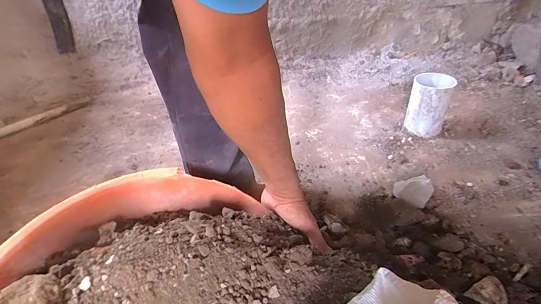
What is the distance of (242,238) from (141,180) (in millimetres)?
201

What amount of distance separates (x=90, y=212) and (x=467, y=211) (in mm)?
653

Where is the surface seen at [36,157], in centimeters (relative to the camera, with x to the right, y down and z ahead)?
(-67.1, 1.5, 89.3)

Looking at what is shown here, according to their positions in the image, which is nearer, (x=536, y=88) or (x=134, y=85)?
(x=536, y=88)

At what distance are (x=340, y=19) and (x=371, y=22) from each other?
106mm

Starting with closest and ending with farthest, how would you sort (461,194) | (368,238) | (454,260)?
(454,260), (368,238), (461,194)

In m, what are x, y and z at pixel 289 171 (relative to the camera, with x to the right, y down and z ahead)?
(0.028, 0.028, 0.457)

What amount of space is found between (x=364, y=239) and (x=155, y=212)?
36.8 cm

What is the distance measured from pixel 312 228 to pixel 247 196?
126 mm

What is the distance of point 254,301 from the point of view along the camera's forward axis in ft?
1.21

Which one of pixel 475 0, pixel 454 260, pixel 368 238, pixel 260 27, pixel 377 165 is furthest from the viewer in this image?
pixel 475 0

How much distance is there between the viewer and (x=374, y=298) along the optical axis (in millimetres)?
306

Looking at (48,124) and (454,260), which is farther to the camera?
(48,124)

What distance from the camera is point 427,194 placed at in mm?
597

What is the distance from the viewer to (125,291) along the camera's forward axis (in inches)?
14.21

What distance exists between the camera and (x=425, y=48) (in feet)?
3.56

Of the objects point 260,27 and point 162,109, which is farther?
point 162,109

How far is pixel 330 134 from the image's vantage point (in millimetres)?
837

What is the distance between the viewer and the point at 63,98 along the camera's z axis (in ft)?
3.73

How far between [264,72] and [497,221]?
0.51 meters

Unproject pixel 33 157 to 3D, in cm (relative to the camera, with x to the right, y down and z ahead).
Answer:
(-67.5, 1.7, 88.8)

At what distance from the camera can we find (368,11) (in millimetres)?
1046

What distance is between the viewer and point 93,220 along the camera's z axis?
0.50 meters
